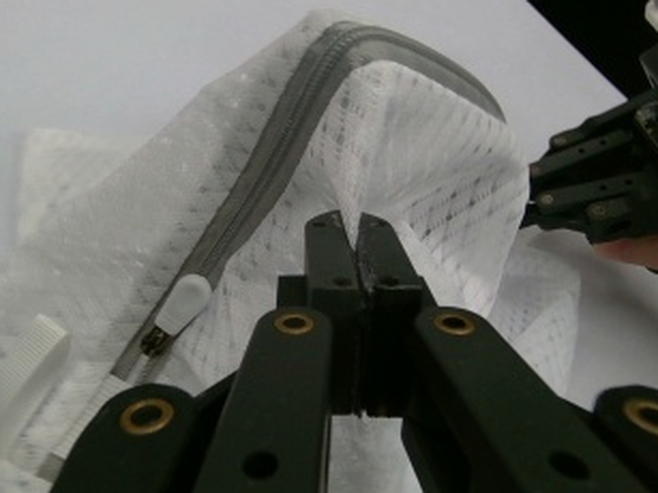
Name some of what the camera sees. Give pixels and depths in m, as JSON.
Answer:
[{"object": "grey zipper", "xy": [273, 170], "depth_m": 0.142}]

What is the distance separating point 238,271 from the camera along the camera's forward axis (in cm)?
15.9

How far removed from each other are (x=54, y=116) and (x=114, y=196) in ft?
0.226

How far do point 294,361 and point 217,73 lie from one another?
0.219m

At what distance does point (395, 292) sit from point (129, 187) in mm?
115

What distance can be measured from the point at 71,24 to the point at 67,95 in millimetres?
47

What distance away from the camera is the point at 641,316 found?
11.96 inches

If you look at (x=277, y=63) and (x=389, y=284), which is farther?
(x=277, y=63)

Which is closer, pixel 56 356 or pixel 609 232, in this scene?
pixel 56 356

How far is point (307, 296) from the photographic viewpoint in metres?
0.085

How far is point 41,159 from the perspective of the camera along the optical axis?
18.3 cm

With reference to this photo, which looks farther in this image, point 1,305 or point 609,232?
point 609,232

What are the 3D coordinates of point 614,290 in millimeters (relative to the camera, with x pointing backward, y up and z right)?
(-305, -28, 179)

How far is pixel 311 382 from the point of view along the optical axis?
0.062 m

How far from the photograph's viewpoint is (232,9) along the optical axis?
0.277m

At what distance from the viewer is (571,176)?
0.780 feet

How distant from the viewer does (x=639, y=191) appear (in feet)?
0.696

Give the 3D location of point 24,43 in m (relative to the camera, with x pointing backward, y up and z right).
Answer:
(-0.205, 0.094, -0.141)
